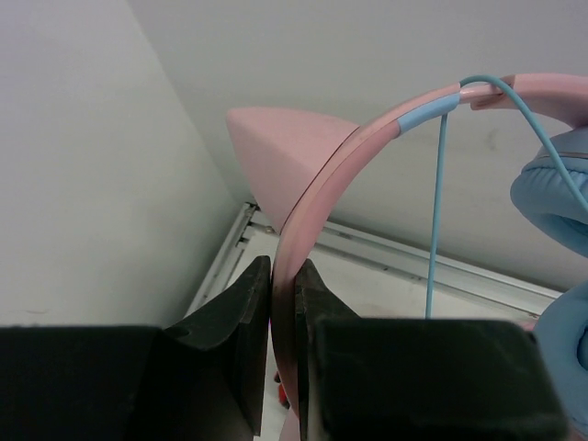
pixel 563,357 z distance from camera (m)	0.150
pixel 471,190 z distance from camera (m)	0.403
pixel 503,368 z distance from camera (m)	0.032
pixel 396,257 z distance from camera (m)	0.525
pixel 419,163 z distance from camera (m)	0.401
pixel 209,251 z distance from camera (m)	0.649
